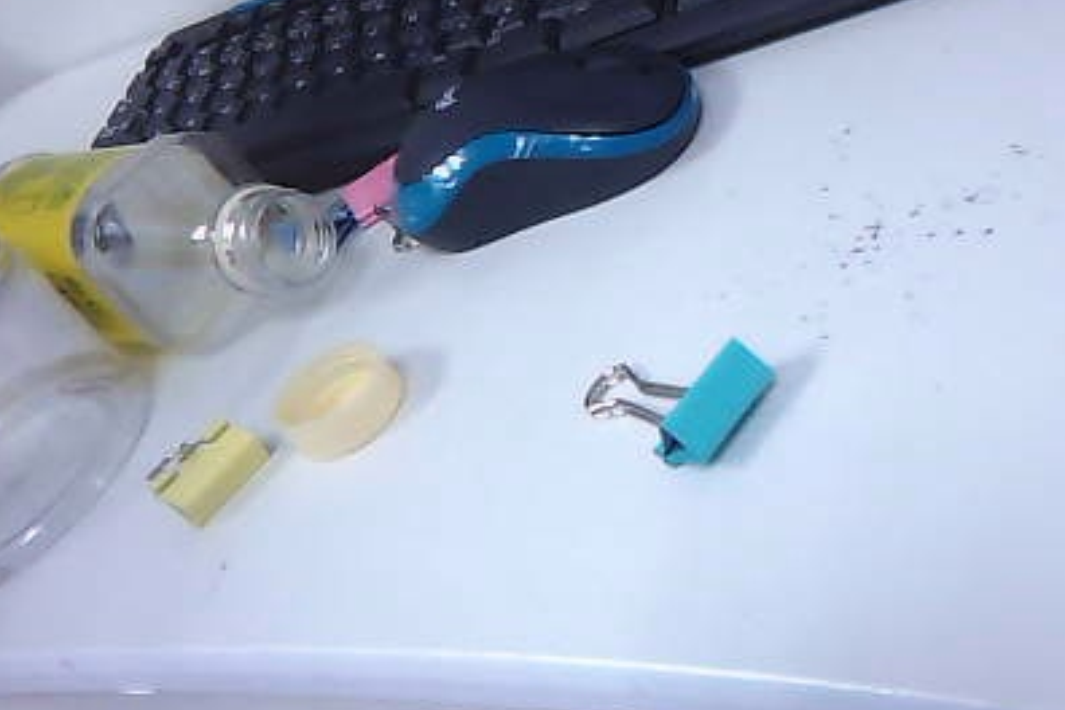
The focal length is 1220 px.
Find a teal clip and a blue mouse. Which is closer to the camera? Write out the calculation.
Teal clip: pixel (714, 407), depth ≈ 24.5 cm
Blue mouse: pixel (533, 138), depth ≈ 33.9 cm
Comparison: 24.5 < 33.9
Closer to the camera: teal clip
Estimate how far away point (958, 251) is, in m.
0.265
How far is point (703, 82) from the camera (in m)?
0.378
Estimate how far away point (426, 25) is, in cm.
45.3
